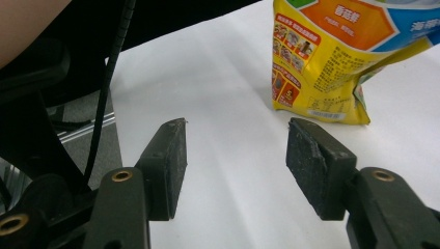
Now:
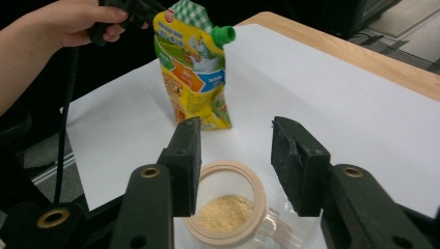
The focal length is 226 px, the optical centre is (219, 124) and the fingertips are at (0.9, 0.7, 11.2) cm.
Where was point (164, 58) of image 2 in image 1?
out of view
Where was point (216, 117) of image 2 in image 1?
[354, 104]
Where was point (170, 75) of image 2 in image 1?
[296, 18]
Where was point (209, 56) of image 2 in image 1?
out of view
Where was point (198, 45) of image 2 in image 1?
out of view
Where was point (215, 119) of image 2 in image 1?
[351, 107]
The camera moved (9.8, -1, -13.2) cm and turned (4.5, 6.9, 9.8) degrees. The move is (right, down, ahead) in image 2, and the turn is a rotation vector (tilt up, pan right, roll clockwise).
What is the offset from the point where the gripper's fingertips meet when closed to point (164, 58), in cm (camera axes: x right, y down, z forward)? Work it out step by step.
In image 1: out of view, so can't triangulate
Depth by eye ≈ 32.0 cm
Right of the camera = (x - centre x) · depth / focal length = (164 - 219) · 32.0 / 226 = -7.8 cm
Down from the camera = (y - centre y) · depth / focal length = (58 - 124) · 32.0 / 226 = -9.3 cm
From the fingertips = (right, down, depth) - fingertips = (-7.8, -9.3, 32.0) - (0.9, 0.7, 11.2) = (-8.7, -10.0, 20.8) cm
Would closing now pinch that exact spot? no
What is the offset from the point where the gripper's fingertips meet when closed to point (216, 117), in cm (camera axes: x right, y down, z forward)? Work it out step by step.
In image 1: (354, 104)
Lens distortion: small
Without the rotation = (354, 104) rotated by (-4.5, -6.9, -9.8) degrees = (315, 103)
Shift in x = 315 - 216 = 99 px
Pixels from centre = 315 - 219 = 96 px
Depth = (focal length · move right - pixels from centre · move ahead) / shift = (226 · 9.8 - 96 · (-13.2)) / 99 = (2214.8 - (-1267.2)) / 99 = 3482 / 99 = 35.2 cm
Right of the camera = (x - centre x) · depth / focal length = (216 - 219) · 35.2 / 226 = -0.5 cm
Down from the camera = (y - centre y) · depth / focal length = (117 - 124) · 35.2 / 226 = -1.1 cm
From the fingertips = (right, down, depth) - fingertips = (-0.5, -1.1, 35.2) - (0.9, 0.7, 11.2) = (-1.4, -1.8, 24.0) cm
Would closing now pinch that exact spot? no
